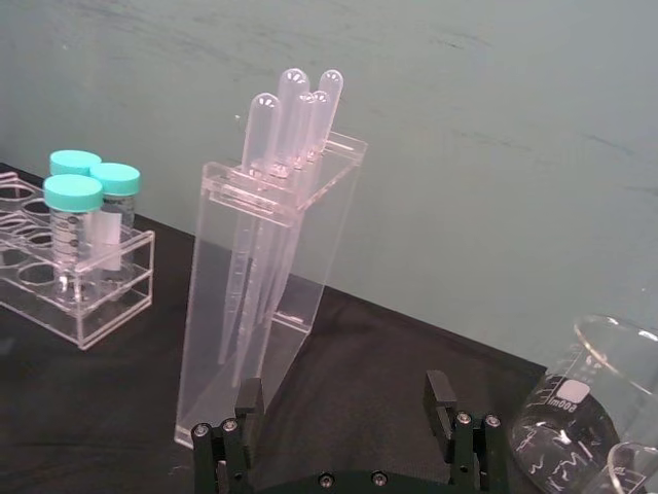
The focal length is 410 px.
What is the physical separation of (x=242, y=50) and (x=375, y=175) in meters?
0.339

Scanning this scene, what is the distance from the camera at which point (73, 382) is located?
0.285 m

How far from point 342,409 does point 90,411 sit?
0.182 meters

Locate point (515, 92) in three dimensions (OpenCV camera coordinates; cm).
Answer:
(30.4, -25.2, 64.9)

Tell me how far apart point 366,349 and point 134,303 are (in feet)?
0.716

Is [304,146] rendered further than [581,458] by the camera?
No

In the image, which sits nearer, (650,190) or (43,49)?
(650,190)

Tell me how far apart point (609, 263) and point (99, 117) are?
107.5 centimetres

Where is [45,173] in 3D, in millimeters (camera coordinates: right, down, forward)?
(-704, -187, 1003)

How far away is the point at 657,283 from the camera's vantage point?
2.354ft

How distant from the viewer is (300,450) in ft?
0.951

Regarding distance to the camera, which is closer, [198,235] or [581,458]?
[198,235]

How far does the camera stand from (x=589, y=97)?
0.625 metres

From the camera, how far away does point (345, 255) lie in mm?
876

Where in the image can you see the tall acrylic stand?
(264, 289)

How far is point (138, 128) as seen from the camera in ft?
2.862

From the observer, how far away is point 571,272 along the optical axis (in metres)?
0.754

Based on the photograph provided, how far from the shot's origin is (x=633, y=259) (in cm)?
71.1
